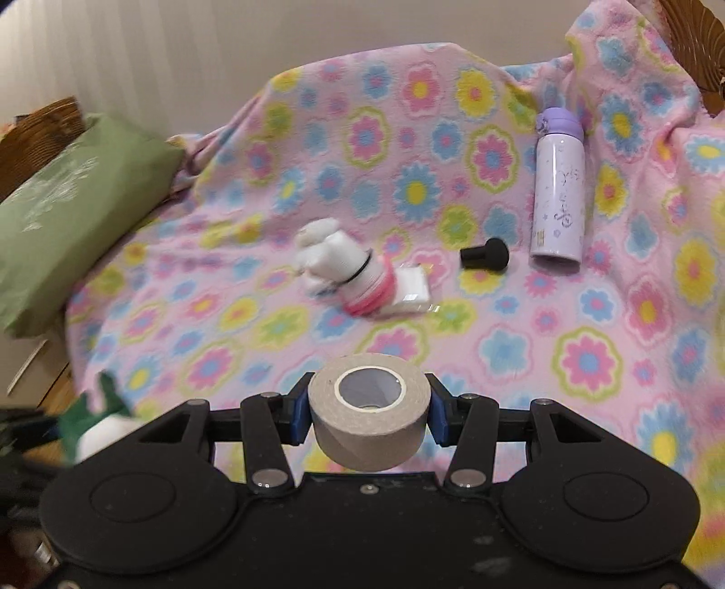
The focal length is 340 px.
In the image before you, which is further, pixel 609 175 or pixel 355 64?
pixel 355 64

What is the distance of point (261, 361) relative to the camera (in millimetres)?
322

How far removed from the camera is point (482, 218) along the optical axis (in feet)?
1.284

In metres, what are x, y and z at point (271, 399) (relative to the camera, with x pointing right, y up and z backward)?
(-0.032, -0.031, -0.100)

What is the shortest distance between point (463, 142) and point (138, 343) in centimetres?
48.5

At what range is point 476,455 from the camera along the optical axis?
6.4 cm

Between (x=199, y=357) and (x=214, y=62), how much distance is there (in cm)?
50.2

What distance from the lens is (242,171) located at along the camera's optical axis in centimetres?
48.8

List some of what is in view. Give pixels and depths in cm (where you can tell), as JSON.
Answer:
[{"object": "lilac bottle", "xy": [558, 195], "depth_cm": 31.7}, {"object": "green cushion", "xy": [68, 218]}]

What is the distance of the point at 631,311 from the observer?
0.858 feet

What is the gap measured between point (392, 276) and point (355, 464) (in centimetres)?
23.8

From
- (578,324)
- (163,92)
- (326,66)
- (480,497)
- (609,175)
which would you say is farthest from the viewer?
(163,92)

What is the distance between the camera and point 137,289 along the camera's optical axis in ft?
1.461

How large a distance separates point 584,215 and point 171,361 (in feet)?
1.640

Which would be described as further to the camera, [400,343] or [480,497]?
[400,343]

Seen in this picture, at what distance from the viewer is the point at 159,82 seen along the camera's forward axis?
475mm

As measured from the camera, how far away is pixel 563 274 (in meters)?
0.335

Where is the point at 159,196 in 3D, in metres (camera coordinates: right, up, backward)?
(-0.397, 0.194, -0.522)
